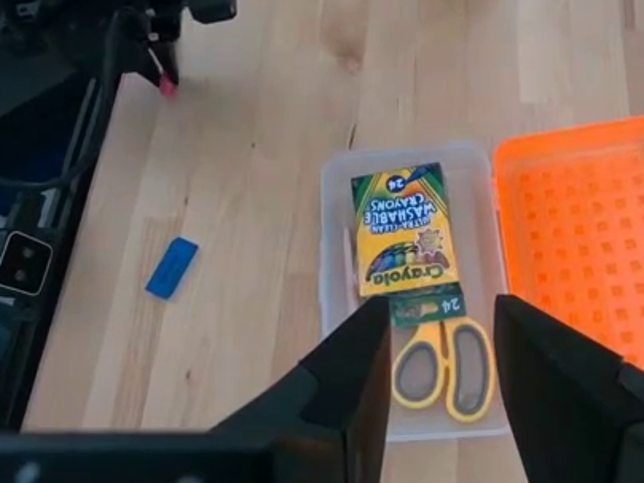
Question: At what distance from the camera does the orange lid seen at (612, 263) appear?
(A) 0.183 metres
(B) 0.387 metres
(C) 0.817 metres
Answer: B

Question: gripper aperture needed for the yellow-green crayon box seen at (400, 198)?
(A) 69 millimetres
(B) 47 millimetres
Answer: A

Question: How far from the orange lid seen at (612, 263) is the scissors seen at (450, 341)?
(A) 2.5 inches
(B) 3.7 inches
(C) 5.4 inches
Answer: C

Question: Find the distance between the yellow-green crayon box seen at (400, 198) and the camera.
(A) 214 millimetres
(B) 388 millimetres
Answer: B

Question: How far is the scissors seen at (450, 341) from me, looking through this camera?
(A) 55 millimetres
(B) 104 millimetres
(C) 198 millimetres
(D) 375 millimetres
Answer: D

